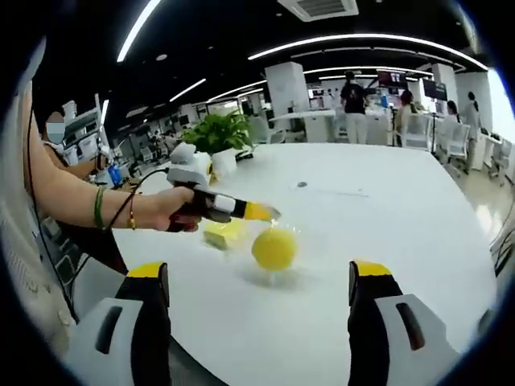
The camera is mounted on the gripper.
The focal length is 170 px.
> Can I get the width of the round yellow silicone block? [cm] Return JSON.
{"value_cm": 7}
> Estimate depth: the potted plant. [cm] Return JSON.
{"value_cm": 76}
